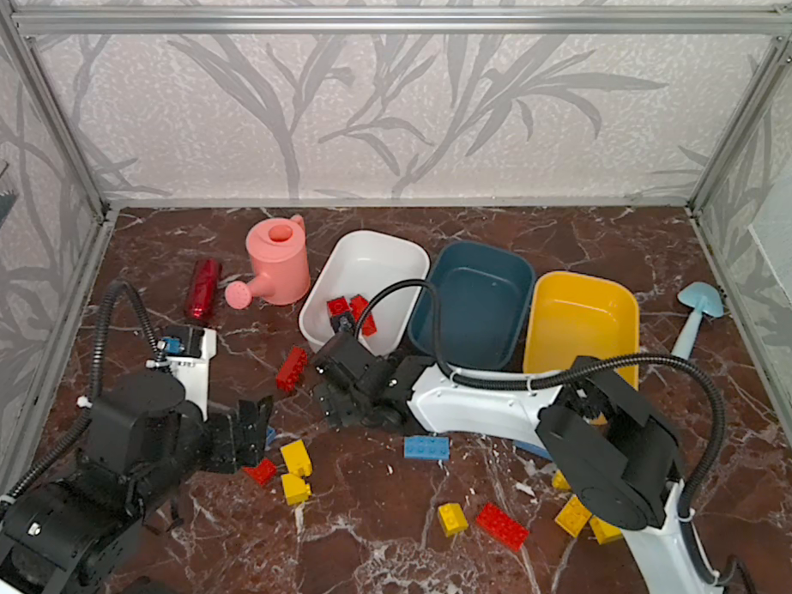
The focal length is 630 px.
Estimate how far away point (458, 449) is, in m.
0.917
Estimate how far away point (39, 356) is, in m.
1.072
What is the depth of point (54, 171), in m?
1.126
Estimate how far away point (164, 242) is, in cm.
117.7
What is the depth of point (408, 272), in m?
1.093
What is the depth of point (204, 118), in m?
1.125
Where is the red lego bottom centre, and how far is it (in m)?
(495, 521), 0.832 m
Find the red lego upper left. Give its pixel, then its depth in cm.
(287, 378), 96.5 cm
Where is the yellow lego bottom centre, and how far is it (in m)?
(454, 521), 0.829 m
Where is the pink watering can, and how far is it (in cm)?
(276, 247), 101.6 cm
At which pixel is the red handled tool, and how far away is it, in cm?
(203, 287), 106.3 cm
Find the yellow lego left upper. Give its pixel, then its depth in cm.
(298, 461), 87.6 cm
